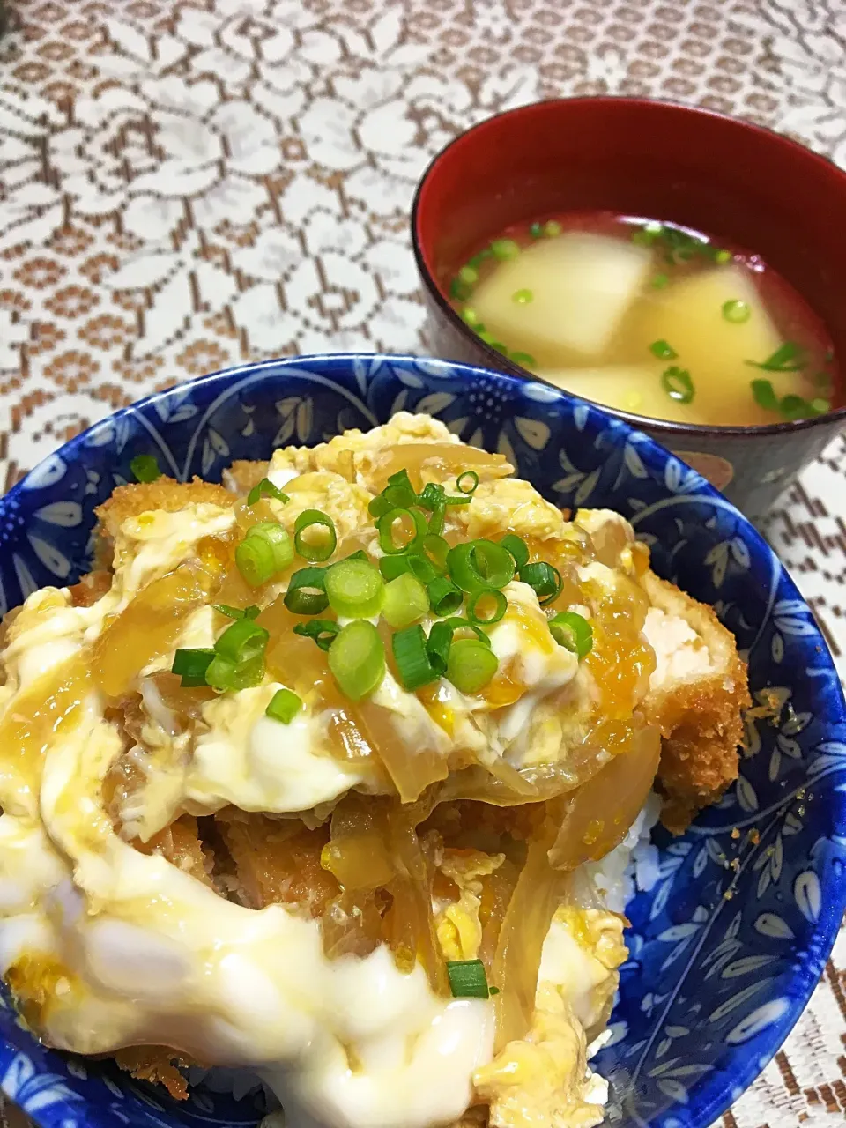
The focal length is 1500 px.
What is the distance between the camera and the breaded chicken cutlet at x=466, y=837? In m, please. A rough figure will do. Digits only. 0.26
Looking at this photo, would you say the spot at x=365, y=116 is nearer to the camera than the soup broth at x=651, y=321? no
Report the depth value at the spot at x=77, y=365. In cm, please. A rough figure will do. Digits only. 40
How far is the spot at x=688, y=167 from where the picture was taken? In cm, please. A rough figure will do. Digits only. 41
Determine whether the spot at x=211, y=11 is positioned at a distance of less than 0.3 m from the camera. no
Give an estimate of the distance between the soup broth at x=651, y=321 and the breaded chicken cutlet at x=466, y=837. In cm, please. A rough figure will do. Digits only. 19
